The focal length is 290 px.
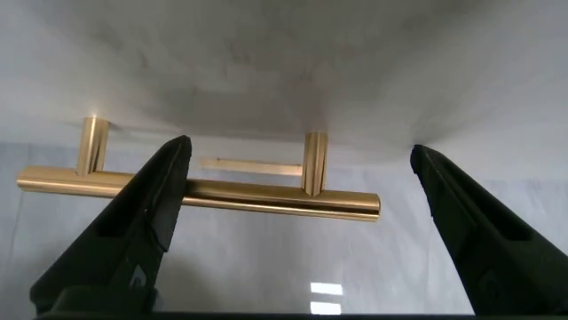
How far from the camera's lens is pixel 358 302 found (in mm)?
566

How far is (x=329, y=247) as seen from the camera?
1.894 ft

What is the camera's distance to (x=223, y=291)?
57.9cm

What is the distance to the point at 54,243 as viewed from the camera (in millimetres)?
522

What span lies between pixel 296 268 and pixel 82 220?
0.407 m

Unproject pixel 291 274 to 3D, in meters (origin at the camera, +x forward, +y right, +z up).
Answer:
(0.577, 0.018, -0.229)

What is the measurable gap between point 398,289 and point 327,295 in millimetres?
139

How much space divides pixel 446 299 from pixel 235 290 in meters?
0.413

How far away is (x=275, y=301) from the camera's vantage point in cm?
57.3

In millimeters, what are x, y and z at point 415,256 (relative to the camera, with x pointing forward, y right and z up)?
(572, 263, -192)

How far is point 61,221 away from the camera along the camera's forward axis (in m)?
0.523

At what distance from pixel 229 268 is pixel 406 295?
351mm

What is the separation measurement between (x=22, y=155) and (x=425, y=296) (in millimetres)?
805

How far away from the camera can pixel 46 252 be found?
521 millimetres

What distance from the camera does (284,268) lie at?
1.895 feet

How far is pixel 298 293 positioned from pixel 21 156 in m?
0.579

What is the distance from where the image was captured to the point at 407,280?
0.569m

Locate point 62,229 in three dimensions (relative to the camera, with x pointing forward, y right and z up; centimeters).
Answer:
(52.2, -39.7, -12.8)
